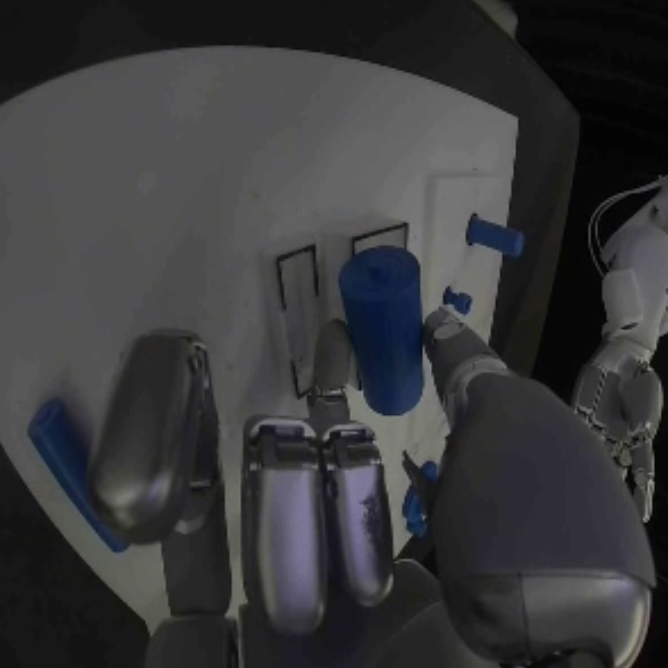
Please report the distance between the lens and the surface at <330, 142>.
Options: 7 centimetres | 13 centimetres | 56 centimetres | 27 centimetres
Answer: 13 centimetres
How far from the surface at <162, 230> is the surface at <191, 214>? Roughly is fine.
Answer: 1 centimetre
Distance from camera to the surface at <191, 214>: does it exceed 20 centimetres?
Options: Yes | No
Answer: No
